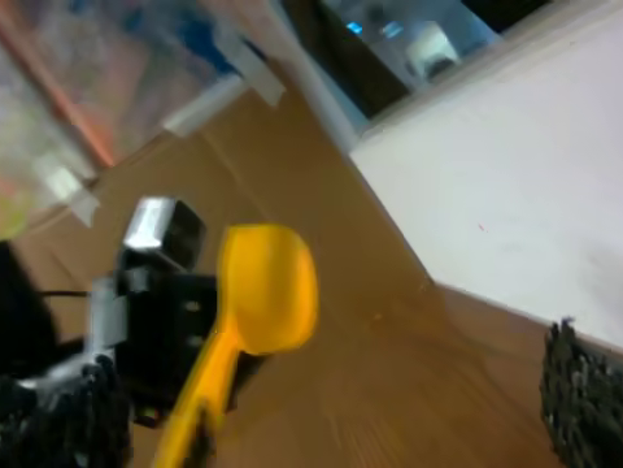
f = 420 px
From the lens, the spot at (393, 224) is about 94.8cm away.
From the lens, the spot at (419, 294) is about 94.7cm away.
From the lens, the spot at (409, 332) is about 83.2cm away.
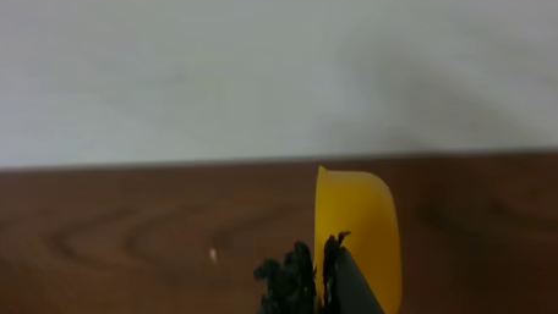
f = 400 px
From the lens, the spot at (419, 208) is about 43.5cm away.
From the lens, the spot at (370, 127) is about 44.6cm away.
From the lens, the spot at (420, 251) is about 40.5cm away.
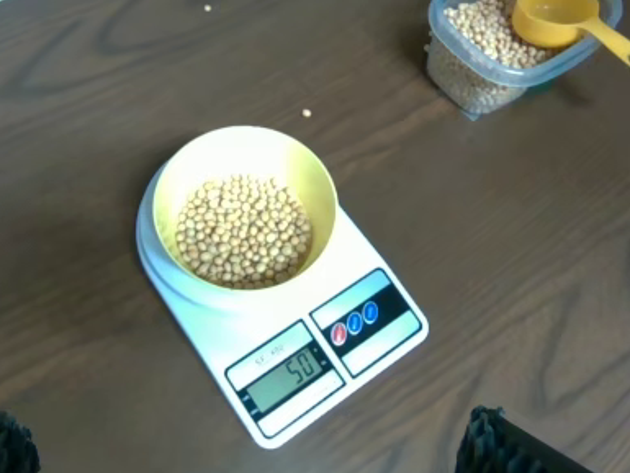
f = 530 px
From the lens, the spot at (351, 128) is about 48.7cm away.
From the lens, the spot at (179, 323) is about 36.8cm away.
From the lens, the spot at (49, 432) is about 33.9cm away.
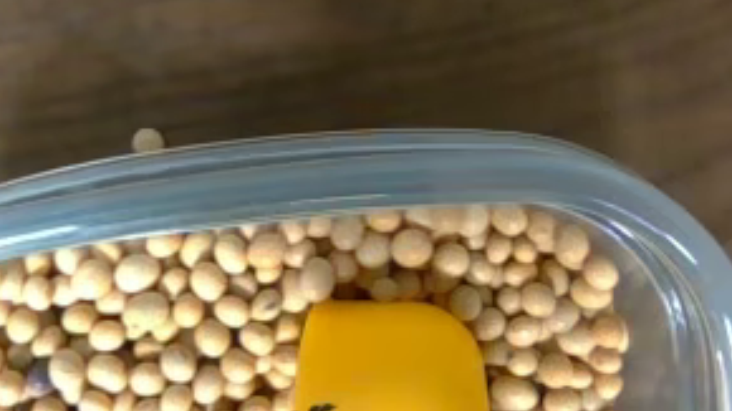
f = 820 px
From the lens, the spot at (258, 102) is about 19.3cm away.
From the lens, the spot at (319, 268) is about 14.8cm away.
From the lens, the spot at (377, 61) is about 19.5cm away.
